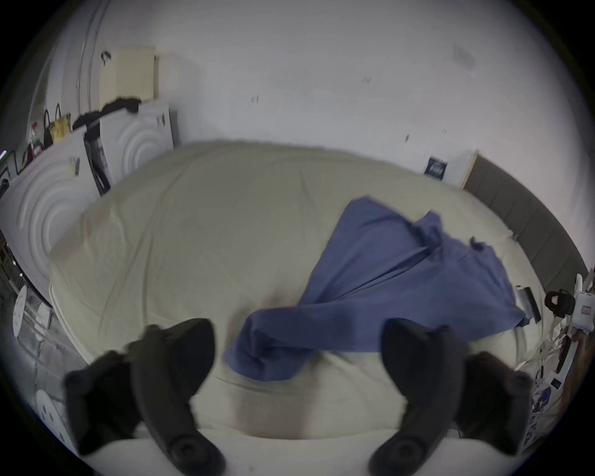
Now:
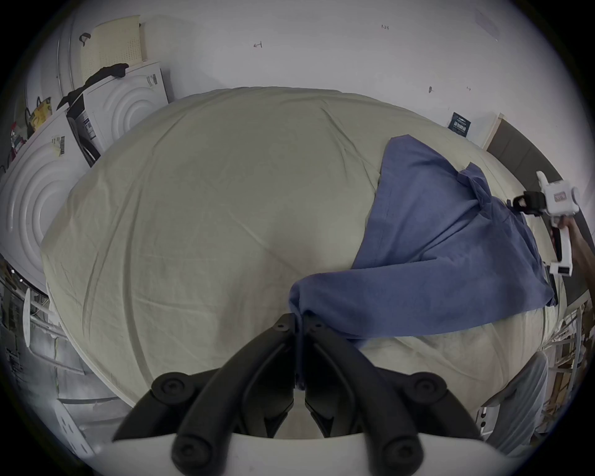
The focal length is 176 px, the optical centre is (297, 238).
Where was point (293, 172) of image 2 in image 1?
[264, 237]
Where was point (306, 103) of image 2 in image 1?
[289, 167]
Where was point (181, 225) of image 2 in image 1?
[188, 269]
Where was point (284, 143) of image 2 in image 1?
[262, 211]
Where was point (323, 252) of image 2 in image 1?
[274, 294]
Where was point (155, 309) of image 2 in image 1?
[168, 320]
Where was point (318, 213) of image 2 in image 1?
[275, 268]
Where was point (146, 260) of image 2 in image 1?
[162, 289]
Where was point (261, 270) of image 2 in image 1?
[235, 302]
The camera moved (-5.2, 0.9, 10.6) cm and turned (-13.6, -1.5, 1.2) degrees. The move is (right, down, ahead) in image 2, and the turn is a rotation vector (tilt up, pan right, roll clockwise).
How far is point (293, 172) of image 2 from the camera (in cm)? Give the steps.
In image 1: (264, 237)
Lens distortion: small
Without the rotation = (264, 237) rotated by (13.6, 1.5, -1.2) degrees = (267, 195)
Shift in x = 267 - 293 = -26 px
Pixels from centre = 267 - 297 = -30 px
Depth = (focal length * move right - pixels from centre * move ahead) / shift = (176 * (-5.2) - (-30) * 10.6) / (-26) = (-915.2 - (-318)) / (-26) = -597.2 / (-26) = 23.0 cm
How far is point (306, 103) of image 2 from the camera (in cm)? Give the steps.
In image 1: (289, 167)
Lens distortion: too large to triangulate
Depth: about 43.6 cm
